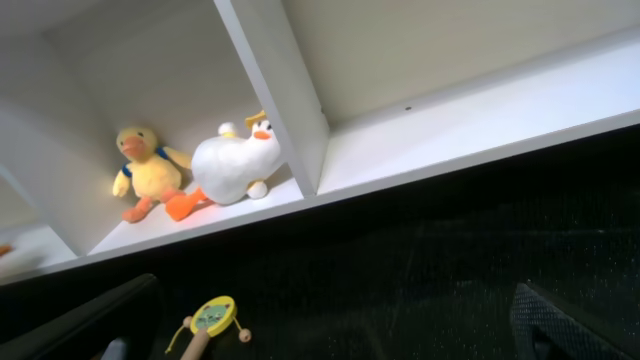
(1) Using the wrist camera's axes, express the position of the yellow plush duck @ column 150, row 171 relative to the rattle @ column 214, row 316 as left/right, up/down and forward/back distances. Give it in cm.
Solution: left 12.1 cm, up 15.5 cm, forward 10.5 cm
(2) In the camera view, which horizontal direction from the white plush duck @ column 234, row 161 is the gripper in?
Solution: right
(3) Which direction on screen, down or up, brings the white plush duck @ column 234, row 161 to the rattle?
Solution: down
